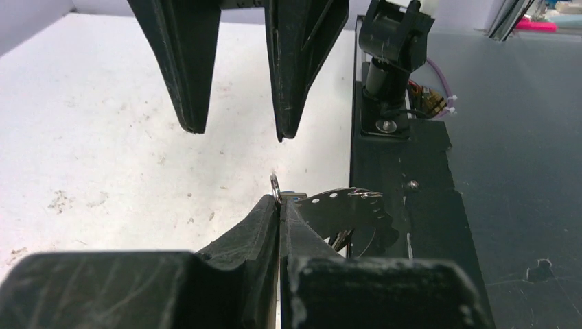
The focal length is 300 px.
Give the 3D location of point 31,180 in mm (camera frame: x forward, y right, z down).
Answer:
(383, -337, 16)

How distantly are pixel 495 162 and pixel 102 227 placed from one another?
50.3 centimetres

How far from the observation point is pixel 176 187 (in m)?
0.374

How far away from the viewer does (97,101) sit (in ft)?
1.615

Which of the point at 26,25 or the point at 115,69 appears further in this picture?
the point at 26,25

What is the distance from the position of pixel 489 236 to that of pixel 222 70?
1.595 feet

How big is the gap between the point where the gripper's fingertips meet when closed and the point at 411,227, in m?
0.239

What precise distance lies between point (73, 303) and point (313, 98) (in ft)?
1.594

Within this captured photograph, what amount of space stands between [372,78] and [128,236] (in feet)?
1.286

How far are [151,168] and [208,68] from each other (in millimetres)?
281

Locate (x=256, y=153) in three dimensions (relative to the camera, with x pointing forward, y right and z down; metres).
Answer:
(0.412, -0.046, -0.020)

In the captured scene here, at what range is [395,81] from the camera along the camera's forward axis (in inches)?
17.14

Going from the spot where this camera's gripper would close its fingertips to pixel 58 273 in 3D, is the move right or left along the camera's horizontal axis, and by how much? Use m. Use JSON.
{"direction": "left", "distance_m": 0.020}

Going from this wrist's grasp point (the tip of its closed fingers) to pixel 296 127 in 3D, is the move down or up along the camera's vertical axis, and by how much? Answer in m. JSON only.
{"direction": "up", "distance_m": 0.036}

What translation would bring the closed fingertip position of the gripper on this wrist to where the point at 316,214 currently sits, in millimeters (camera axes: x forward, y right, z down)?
(8, 20, 7)

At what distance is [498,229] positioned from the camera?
0.333m

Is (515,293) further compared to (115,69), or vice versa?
(115,69)

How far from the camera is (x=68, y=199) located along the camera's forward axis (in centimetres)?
36.3

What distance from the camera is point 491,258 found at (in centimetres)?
31.0

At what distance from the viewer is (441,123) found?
17.68 inches

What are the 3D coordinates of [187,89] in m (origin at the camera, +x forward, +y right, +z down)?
(0.139, -0.048, -0.037)

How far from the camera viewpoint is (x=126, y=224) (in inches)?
13.39

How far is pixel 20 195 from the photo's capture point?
1.208ft

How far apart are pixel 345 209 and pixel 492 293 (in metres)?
0.233

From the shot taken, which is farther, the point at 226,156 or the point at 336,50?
the point at 336,50

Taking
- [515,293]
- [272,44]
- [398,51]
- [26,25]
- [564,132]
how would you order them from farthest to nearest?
[26,25]
[564,132]
[398,51]
[515,293]
[272,44]

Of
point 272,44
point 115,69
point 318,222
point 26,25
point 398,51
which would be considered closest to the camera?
point 272,44
